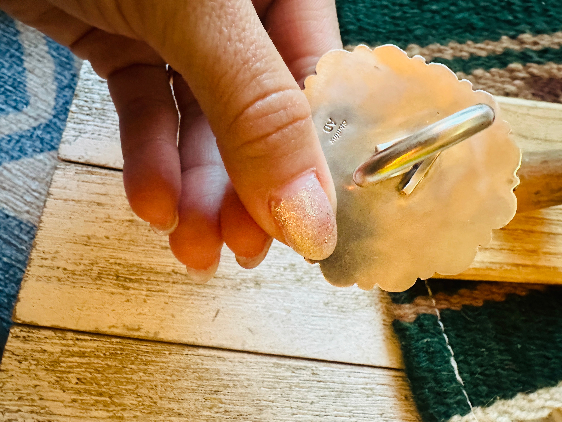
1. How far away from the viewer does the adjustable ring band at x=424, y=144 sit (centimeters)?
About 8.9 centimeters
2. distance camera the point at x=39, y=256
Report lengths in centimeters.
About 12.4 centimeters
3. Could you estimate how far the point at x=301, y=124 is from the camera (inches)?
About 3.6 inches
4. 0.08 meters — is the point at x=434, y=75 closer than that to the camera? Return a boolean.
False
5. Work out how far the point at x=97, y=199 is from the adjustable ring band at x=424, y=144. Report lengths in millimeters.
About 75 millimeters
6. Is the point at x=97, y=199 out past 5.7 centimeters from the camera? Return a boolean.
True
